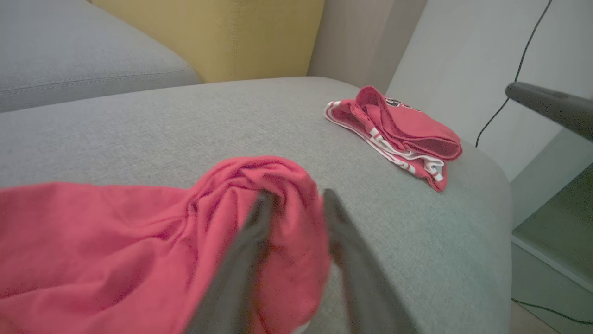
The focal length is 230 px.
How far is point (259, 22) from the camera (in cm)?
49.3
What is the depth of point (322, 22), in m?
0.643
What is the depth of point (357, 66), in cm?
63.1
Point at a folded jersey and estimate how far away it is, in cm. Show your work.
Position in the image: (407, 125)
Endpoints: (381, 154), (410, 107)
Span in pixels = √((410 − 381)² + (154 − 107)²) = 55 px
True span ≈ 7.0 cm
Distance = focal length × true span ÷ span in pixels = 230 × 7.0 ÷ 55 = 29.3 cm
